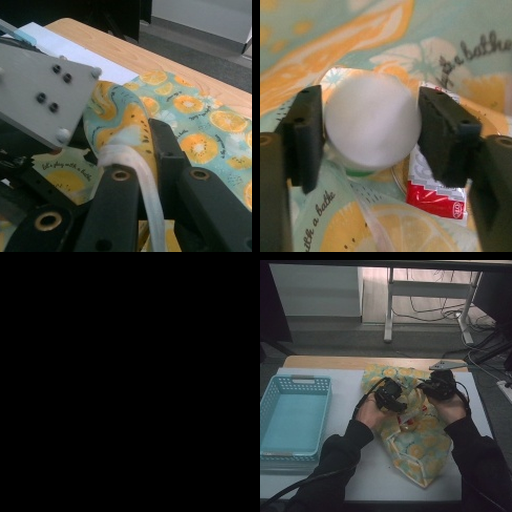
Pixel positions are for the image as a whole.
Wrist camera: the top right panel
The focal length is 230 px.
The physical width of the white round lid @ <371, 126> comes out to 1.7 in.
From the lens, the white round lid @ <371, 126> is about 3.9 in away.
